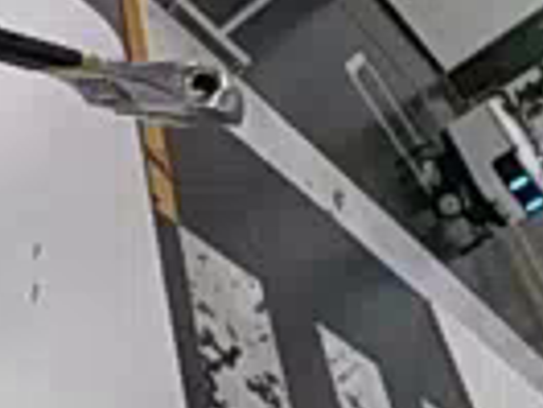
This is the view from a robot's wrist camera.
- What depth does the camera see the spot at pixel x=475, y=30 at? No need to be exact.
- 8.1 m
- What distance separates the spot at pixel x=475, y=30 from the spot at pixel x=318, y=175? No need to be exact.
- 4.5 m
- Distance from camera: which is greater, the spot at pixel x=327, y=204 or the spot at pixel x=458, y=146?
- the spot at pixel x=458, y=146
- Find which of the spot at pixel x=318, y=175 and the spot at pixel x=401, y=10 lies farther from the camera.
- the spot at pixel x=401, y=10
